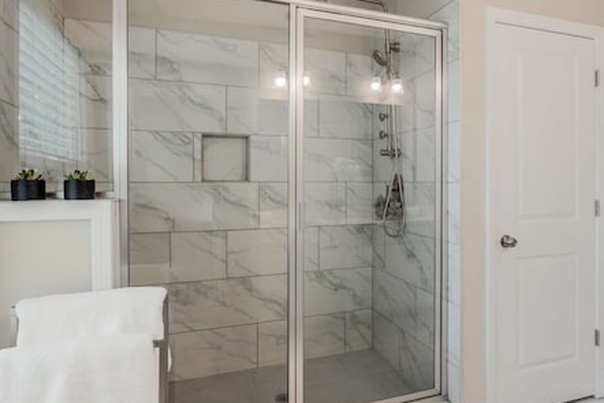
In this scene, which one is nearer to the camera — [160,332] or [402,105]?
[160,332]

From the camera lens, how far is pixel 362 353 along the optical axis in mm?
2379

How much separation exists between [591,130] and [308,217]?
1.72 meters

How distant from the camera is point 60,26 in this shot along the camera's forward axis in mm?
1841

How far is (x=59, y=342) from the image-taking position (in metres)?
1.21

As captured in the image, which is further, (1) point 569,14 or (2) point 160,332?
(1) point 569,14

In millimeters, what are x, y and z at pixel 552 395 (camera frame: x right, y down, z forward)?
(1419, 1094, 2128)

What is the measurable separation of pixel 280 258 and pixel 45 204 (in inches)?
39.6

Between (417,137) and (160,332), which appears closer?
(160,332)

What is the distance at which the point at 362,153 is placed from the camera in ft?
7.39

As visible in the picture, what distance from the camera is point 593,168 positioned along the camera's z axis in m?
2.15

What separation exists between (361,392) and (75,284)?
4.81ft

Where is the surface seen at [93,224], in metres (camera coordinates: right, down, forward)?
(-0.77, 0.08, 1.60)

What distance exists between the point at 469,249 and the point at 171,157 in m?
1.56

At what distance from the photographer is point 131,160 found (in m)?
1.86

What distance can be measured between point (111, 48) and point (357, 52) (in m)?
1.18

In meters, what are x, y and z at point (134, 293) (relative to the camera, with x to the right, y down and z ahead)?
(-0.57, 0.31, 1.47)

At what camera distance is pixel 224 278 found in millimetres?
2193

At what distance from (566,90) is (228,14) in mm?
1901

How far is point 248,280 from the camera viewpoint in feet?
7.09

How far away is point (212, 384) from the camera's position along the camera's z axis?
218 cm
